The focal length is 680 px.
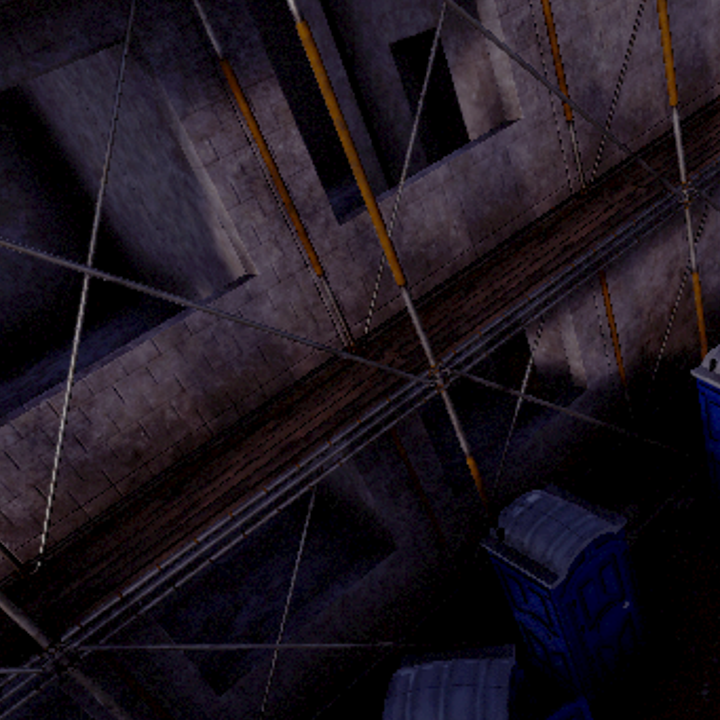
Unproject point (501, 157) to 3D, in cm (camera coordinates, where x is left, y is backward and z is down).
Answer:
(-179, -879, -239)

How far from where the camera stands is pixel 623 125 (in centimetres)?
984

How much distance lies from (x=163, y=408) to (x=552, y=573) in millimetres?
4267

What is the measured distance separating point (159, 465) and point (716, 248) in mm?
9736

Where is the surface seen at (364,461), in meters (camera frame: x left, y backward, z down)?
(-0.08, -8.37, 1.31)

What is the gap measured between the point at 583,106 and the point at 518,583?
6.28 m

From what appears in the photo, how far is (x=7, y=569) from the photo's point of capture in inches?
253

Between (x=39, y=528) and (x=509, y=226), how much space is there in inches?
256

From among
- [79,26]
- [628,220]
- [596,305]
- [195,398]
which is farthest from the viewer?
[596,305]

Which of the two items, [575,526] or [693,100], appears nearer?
[575,526]

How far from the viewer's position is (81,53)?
249 inches

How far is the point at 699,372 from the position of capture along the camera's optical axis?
8.42m

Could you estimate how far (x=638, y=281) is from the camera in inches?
417

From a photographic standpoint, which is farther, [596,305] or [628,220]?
[596,305]

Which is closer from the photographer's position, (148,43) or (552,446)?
(148,43)

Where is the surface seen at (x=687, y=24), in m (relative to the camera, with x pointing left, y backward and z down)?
(-4.67, -10.19, -4.60)

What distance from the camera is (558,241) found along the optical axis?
813cm

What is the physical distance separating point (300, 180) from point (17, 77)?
2.52 m

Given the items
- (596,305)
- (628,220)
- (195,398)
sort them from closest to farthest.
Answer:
(195,398) → (628,220) → (596,305)

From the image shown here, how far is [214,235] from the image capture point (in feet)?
29.6

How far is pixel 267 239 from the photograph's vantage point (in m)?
7.36

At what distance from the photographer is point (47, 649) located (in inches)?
195

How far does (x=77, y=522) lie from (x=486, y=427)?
25.4 feet
